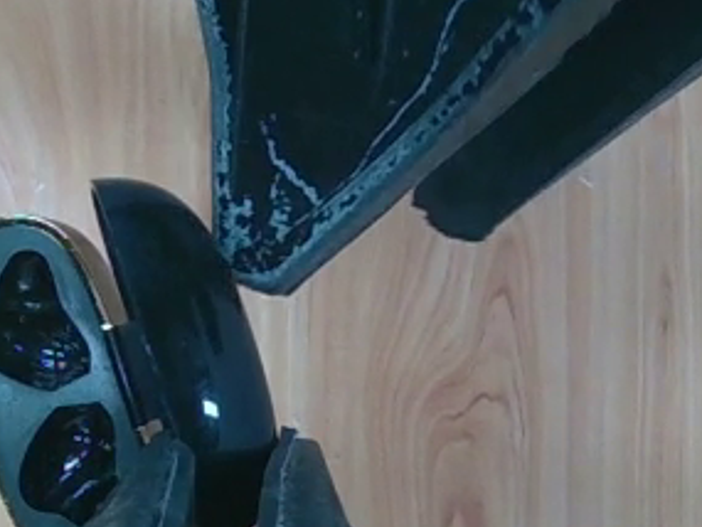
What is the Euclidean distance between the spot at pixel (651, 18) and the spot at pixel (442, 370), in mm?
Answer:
255 millimeters
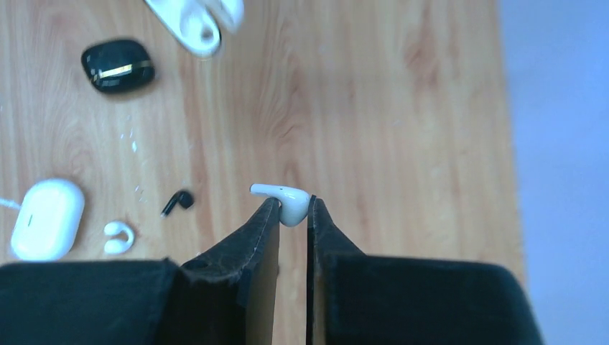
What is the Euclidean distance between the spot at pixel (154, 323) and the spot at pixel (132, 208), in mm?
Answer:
278 millimeters
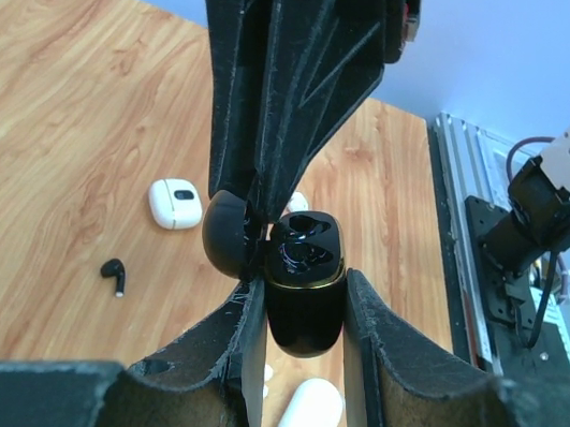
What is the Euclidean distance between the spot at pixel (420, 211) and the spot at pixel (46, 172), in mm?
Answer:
419 millimeters
